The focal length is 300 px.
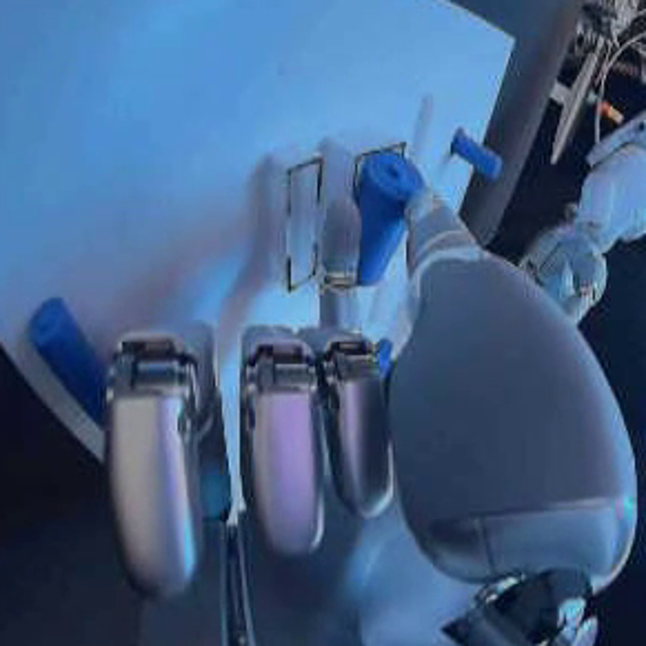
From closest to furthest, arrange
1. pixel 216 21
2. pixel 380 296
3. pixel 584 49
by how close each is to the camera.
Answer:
pixel 216 21
pixel 380 296
pixel 584 49

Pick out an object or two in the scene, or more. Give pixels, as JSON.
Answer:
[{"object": "cylinder", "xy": [382, 207]}]

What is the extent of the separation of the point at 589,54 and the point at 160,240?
5.683 feet

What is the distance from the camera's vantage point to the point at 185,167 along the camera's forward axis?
0.096m

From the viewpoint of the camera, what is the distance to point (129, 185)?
0.277ft

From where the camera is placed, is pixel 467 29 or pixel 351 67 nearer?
pixel 351 67

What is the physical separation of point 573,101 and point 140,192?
5.603ft

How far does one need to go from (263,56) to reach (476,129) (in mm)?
241

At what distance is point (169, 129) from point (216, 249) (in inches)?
1.82

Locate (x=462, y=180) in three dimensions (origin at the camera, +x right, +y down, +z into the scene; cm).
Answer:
(15.0, -12.6, 28.7)

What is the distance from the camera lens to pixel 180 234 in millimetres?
108

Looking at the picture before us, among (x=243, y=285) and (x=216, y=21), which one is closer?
(x=216, y=21)

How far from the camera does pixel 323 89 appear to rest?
0.380 feet

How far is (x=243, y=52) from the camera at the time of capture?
86 millimetres

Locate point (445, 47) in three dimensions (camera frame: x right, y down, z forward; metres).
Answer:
(0.073, -0.144, 0.149)

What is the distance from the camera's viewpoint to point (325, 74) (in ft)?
0.368

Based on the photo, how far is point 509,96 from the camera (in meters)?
0.272

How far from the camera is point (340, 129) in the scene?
135 mm
